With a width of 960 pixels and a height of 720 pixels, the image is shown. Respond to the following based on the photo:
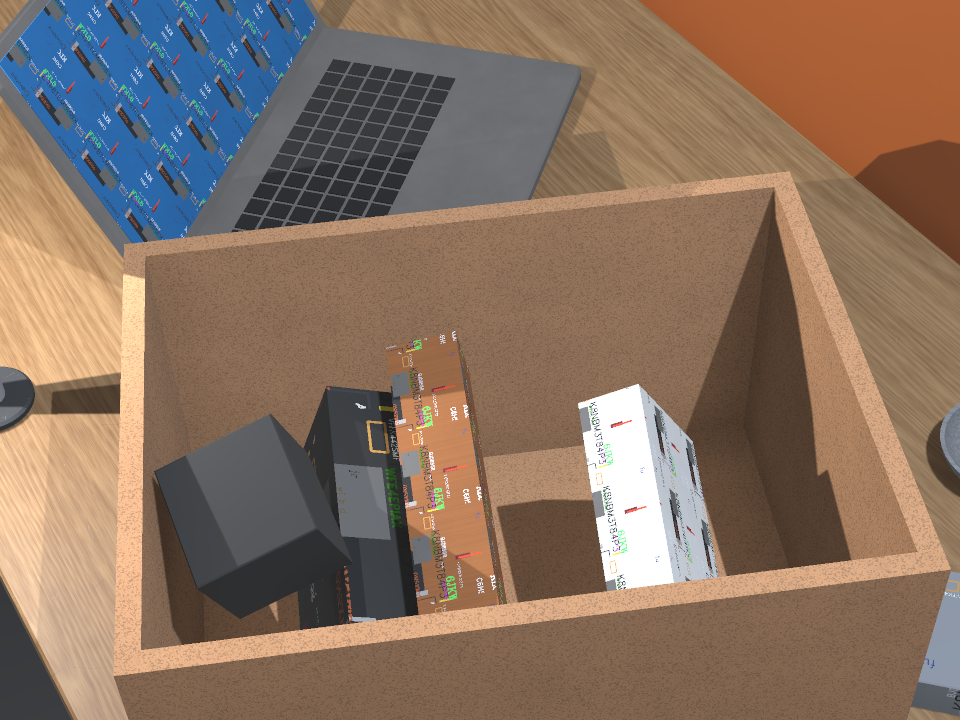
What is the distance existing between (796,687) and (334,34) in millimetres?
818

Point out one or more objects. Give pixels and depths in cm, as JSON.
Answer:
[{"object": "laptop", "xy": [269, 115], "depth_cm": 139.2}]

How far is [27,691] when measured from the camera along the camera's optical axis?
1.747 metres

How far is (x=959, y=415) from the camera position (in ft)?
3.713

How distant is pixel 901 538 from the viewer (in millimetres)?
828

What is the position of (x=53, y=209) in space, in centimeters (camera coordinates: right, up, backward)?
(-34.3, 12.1, -133.6)

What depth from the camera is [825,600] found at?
2.633 ft

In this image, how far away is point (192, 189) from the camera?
129.3 centimetres

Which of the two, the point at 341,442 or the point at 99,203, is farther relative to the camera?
the point at 99,203

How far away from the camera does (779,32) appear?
134.2 centimetres

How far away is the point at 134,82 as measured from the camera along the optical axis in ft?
4.103

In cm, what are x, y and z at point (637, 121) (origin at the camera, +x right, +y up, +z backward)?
(13.2, 20.0, -139.2)

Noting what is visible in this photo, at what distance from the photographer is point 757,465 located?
44.20 inches

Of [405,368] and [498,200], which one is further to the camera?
[498,200]

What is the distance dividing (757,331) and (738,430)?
0.097m

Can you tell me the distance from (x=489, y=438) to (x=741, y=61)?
1.537 feet

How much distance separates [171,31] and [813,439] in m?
0.621

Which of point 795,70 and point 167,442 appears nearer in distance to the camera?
point 167,442
